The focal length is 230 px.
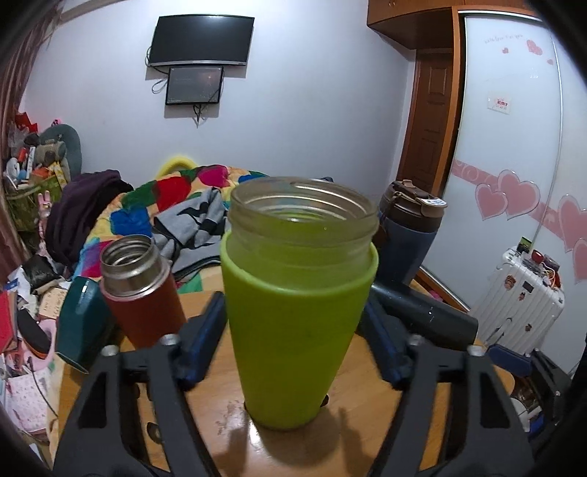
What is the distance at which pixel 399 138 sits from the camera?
2.19 m

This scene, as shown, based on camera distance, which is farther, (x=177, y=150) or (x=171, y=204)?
(x=177, y=150)

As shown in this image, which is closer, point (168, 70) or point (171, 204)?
point (171, 204)

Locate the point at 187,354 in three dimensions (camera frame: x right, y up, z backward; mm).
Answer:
(-39, -43, -67)

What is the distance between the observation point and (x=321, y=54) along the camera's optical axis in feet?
4.81

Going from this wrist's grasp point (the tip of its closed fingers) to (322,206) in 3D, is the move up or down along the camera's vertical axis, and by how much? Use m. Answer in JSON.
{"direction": "up", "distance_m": 0.048}

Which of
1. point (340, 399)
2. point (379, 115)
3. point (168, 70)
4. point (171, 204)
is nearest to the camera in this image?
point (340, 399)

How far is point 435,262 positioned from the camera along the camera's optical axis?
1.35 meters

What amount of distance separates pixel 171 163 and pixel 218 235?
1263mm

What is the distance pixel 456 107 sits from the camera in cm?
94.8

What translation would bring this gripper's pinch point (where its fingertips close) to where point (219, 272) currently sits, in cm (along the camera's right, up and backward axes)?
(-15.1, -3.7, -31.0)

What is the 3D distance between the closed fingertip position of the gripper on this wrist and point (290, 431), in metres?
0.13

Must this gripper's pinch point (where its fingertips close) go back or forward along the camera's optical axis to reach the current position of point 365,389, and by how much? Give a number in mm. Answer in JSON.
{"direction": "forward", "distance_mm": 45}

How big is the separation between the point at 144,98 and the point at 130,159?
0.48 m

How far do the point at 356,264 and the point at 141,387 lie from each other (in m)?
0.23

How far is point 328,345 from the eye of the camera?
0.08 metres

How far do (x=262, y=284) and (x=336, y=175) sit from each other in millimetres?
2213

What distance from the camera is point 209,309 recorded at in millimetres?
93

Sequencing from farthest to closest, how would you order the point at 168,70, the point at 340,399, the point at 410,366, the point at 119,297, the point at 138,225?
the point at 168,70 → the point at 138,225 → the point at 340,399 → the point at 119,297 → the point at 410,366

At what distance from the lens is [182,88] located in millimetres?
1205

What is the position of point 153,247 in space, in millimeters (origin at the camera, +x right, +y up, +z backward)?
(-98, -7, -136)

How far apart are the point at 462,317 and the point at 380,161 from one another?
241.6 cm

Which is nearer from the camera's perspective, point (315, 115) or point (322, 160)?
point (315, 115)

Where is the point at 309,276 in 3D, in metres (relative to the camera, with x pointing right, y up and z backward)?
(0.005, -0.011, -0.065)

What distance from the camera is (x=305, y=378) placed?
8.9 cm

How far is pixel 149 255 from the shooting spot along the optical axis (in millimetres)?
129

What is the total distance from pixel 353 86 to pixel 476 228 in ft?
5.33
